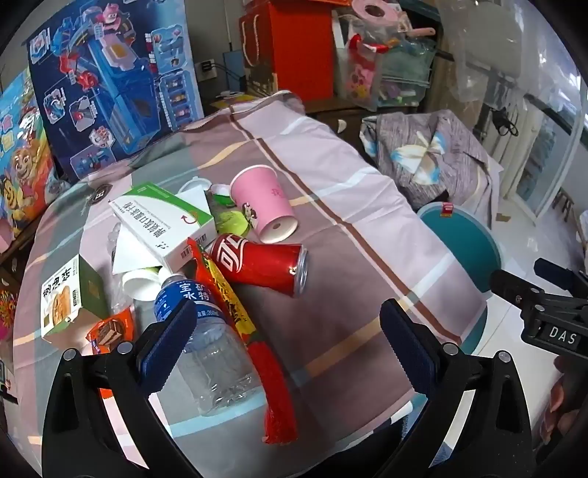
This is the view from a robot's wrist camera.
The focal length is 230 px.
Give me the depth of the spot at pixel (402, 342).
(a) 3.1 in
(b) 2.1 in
a
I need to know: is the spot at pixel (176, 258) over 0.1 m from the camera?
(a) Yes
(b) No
a
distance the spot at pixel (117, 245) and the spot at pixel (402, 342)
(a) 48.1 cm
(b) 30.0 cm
b
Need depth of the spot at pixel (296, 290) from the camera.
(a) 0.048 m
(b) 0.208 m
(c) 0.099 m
b
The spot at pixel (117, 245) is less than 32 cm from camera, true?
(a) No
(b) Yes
b
